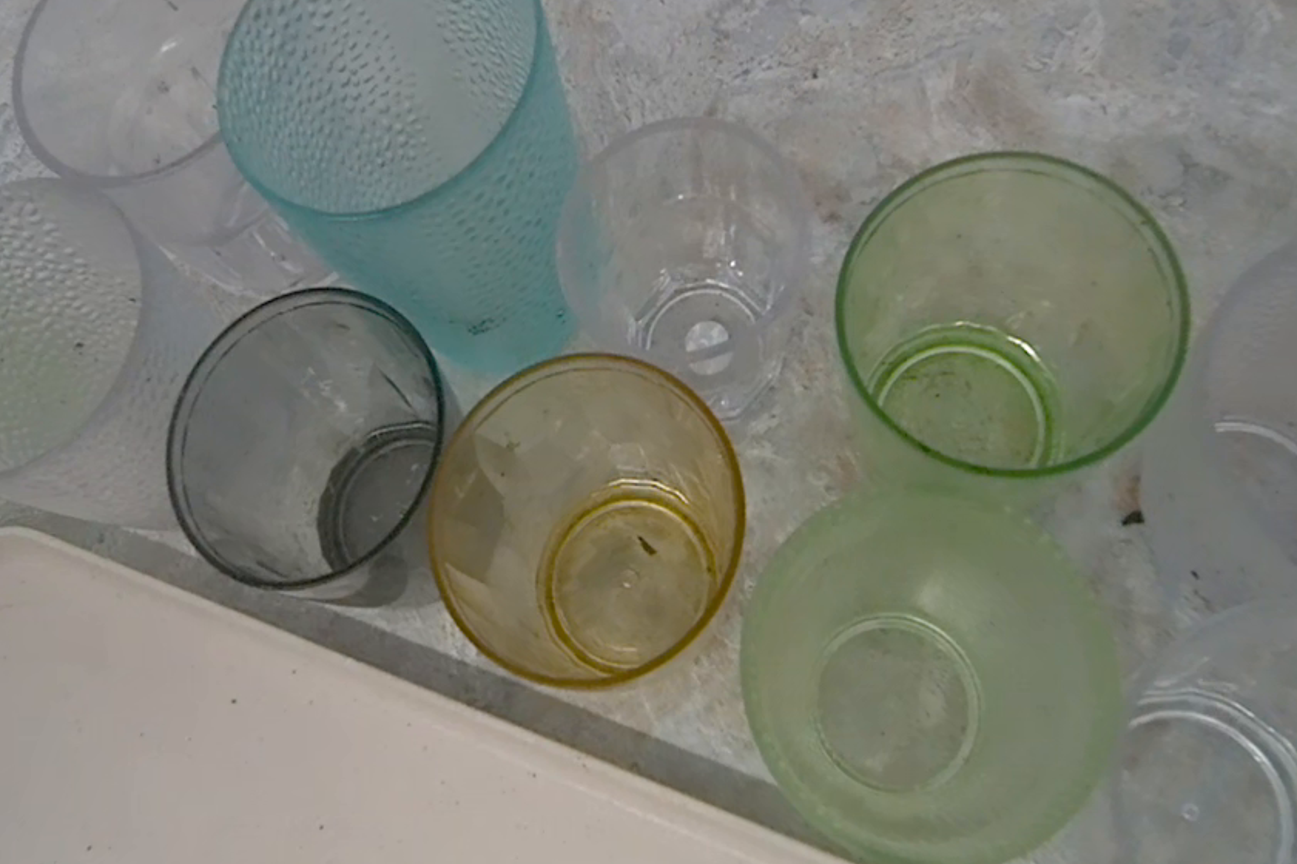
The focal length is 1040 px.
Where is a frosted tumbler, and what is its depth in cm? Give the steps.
Location: (387, 76)
Edge pixels: (254, 187), (567, 109)
Apparent span = sqrt((567 - 254)**2 + (187 - 109)**2) = 323 px
Real span ~ 7.3 cm
Distance from the camera = focal length * real span / apparent span = 1040 * 7.3 / 323 = 23.5 cm
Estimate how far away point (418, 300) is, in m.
0.27
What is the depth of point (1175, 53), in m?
0.32
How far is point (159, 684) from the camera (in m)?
0.33
